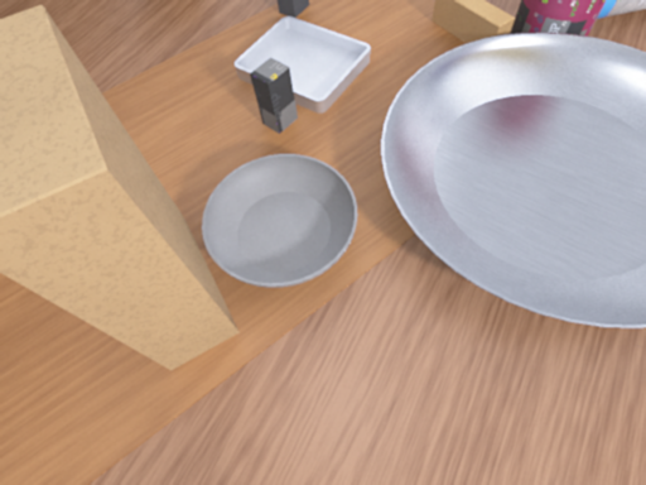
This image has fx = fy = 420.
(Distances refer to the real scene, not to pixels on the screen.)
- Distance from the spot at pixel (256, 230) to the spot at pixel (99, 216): 0.168 m
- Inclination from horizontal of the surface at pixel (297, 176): 43°
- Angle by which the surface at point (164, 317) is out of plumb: 0°
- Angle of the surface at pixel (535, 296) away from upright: 58°
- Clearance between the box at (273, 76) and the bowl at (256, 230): 0.048 m
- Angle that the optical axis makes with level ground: 60°
